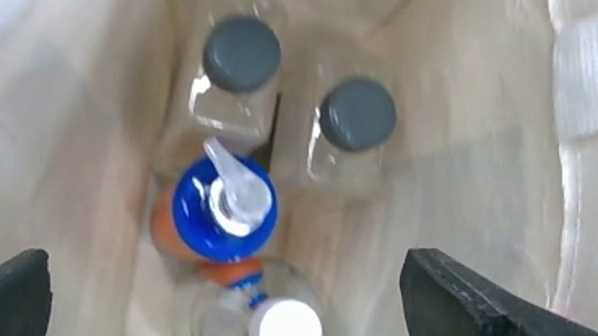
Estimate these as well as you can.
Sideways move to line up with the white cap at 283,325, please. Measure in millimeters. 20 mm right
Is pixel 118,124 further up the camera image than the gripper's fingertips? yes
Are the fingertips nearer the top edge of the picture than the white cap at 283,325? yes
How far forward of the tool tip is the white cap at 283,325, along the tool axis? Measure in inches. 2.2 in
